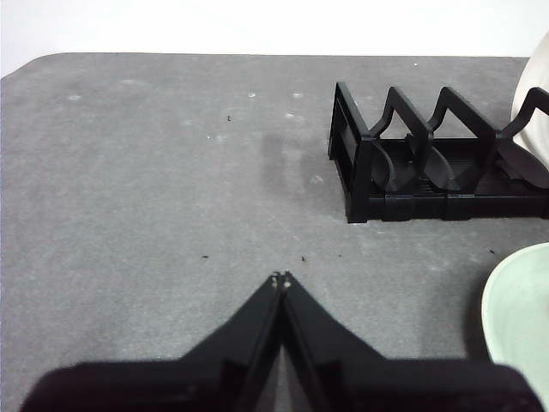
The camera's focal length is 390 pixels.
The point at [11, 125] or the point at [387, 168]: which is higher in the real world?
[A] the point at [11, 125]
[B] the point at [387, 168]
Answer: B
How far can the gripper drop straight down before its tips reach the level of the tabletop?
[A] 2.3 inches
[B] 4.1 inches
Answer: B
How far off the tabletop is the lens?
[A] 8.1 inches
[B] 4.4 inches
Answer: A
